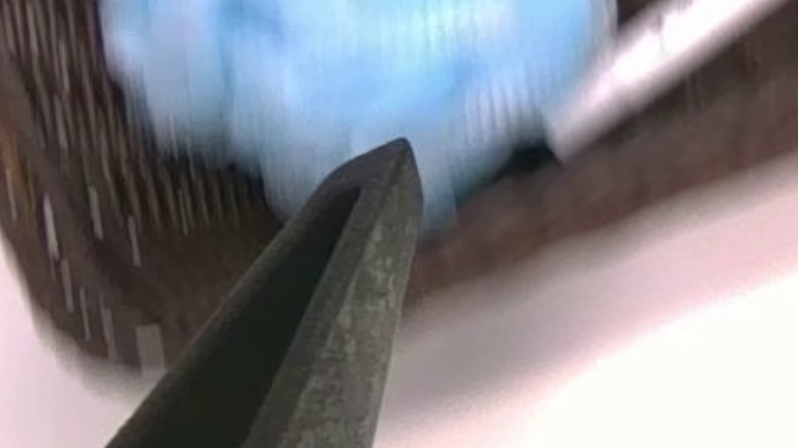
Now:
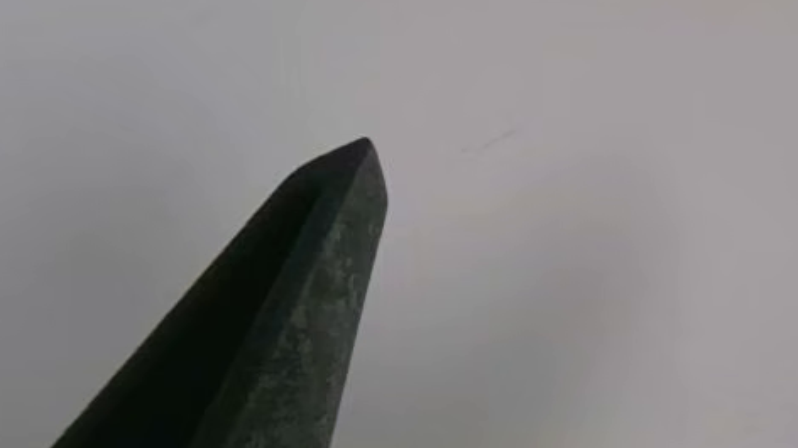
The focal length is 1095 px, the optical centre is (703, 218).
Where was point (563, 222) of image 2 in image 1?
out of view
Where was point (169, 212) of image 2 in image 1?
out of view
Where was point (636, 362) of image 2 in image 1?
out of view
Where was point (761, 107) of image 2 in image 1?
out of view
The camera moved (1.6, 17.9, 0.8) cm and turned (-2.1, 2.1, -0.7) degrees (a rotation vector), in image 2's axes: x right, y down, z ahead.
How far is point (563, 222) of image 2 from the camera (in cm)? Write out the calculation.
In image 1: out of view, so can't triangulate
Estimated depth ≈ 28.3 cm
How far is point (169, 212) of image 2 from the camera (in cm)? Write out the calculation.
In image 1: out of view, so can't triangulate
Estimated depth ≈ 28.9 cm
